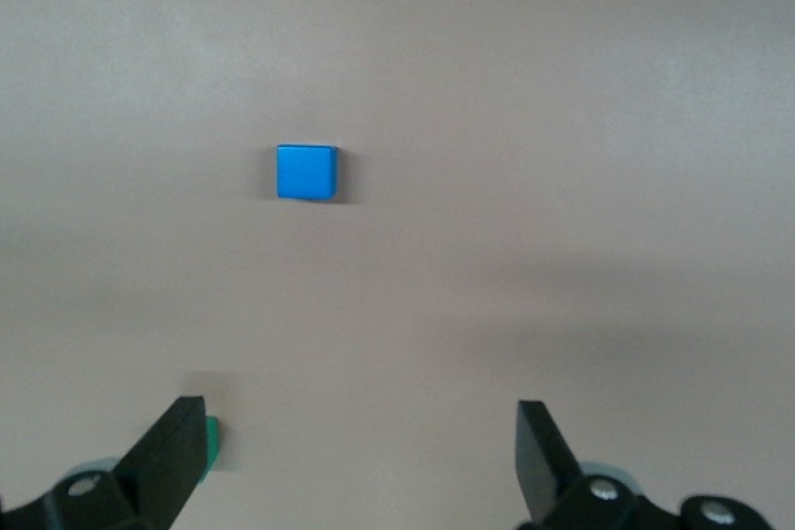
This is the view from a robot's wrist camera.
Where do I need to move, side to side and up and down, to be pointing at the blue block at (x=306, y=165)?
Left 0.072 metres, then up 0.073 metres.

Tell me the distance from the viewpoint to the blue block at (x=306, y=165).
Approximately 0.474 metres.

